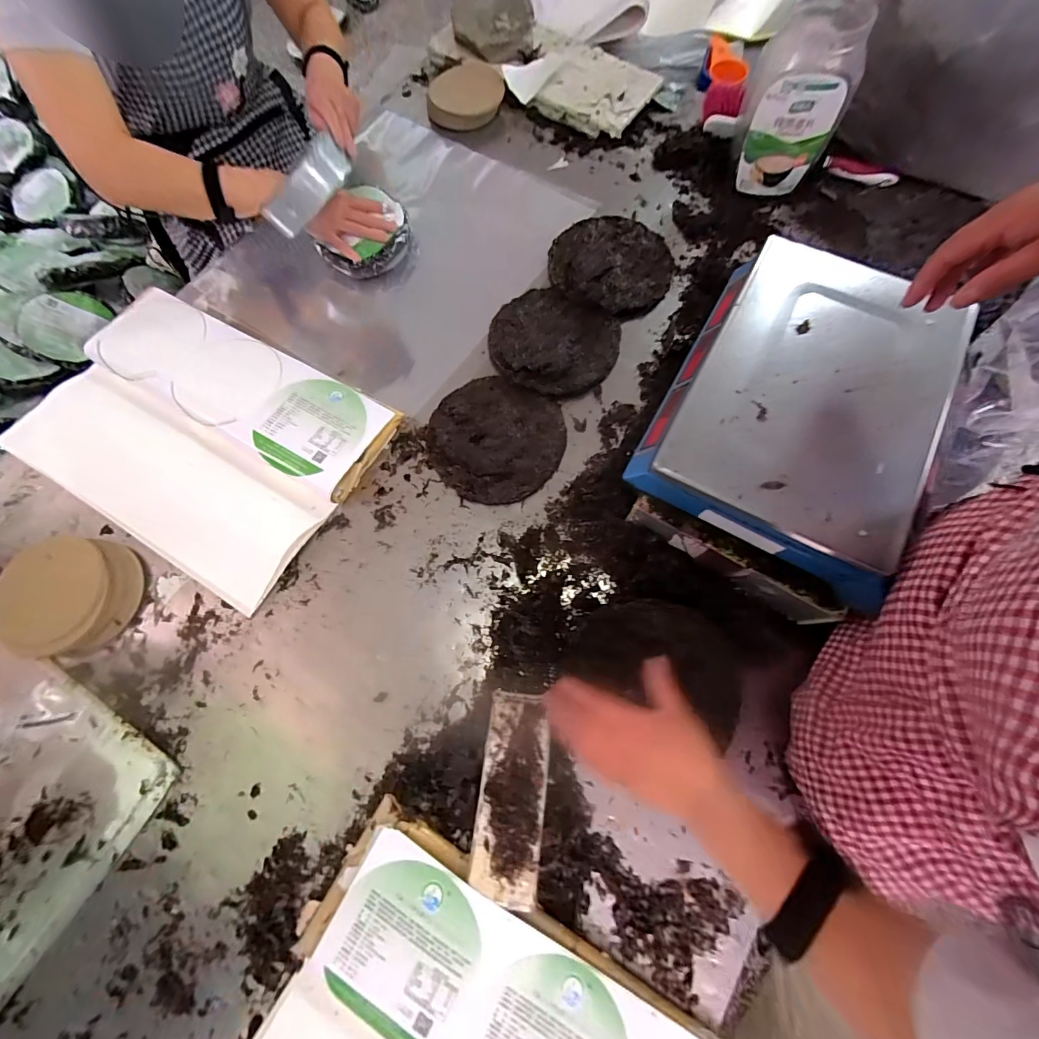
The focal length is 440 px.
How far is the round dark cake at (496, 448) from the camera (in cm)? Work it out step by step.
Edge pixels: (425, 440), (566, 440)
True span: about 20.6 cm
Span in pixels = 566 - 425 = 141 px
Depth = focal length * true span / span in pixels = 440 * 20.6 / 141 = 64.3 cm
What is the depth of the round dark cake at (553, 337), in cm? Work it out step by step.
Edge pixels: (493, 318), (609, 374)
True span: about 20.1 cm
Span in pixels = sqrt((609 - 493)^2 + (374 - 318)^2) = 129 px
Depth = focal length * true span / span in pixels = 440 * 20.1 / 129 = 68.6 cm
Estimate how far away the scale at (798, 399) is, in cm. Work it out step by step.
Edge pixels: (894, 275), (748, 542)
True span: about 32.5 cm
Span in pixels = sqrt((894 - 748)^2 + (542 - 275)^2) = 304 px
Depth = focal length * true span / span in pixels = 440 * 32.5 / 304 = 47.0 cm
